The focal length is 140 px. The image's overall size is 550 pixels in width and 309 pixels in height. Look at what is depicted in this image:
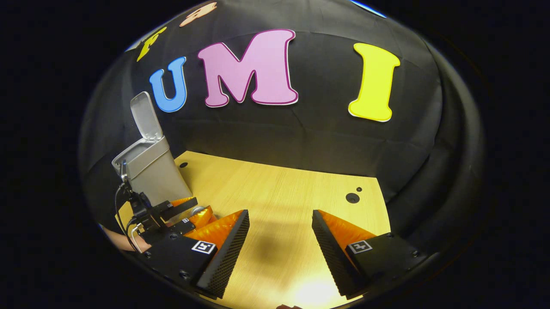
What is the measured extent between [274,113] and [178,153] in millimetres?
782

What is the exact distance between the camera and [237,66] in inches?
13.54

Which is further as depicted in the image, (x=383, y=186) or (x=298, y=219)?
(x=383, y=186)

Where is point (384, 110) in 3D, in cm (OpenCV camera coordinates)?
(34.5, -17.4, 31.3)

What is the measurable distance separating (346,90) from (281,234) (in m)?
0.523

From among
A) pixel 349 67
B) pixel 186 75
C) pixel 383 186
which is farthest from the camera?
pixel 383 186

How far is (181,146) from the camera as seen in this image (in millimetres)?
735

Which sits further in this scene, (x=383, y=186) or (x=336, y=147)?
(x=383, y=186)

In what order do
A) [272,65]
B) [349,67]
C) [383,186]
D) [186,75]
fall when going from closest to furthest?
[349,67], [272,65], [186,75], [383,186]

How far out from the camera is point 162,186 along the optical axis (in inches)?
12.64

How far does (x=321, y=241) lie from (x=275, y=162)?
0.519 meters

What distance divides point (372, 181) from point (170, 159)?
2.689 feet

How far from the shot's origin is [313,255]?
11.07 inches

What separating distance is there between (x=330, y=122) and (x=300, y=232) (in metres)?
0.403

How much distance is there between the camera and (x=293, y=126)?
463mm

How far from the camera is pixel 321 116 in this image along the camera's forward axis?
1.336ft

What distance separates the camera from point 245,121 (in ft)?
1.628

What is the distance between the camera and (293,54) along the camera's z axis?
28.7cm

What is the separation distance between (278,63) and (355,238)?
1.522 feet

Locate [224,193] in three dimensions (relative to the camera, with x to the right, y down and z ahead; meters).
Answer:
(-0.203, 0.157, 0.495)

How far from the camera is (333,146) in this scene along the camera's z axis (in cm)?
47.4

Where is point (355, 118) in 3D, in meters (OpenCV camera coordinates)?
(0.254, -0.146, 0.372)

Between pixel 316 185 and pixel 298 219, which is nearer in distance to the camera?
pixel 298 219
